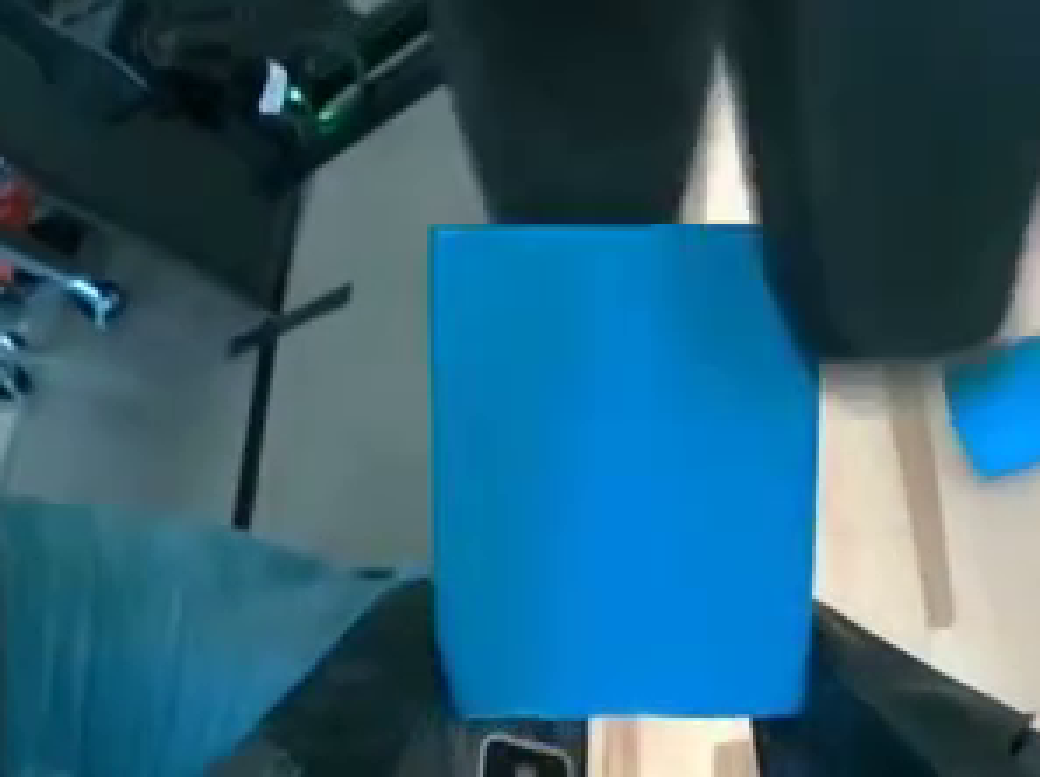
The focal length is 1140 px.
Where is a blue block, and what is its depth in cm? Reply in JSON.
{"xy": [618, 369], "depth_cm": 8.7}
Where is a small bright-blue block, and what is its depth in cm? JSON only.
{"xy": [1017, 428], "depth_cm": 33.3}
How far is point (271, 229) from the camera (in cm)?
253.6
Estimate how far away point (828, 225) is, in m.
0.067
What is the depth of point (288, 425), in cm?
227.0
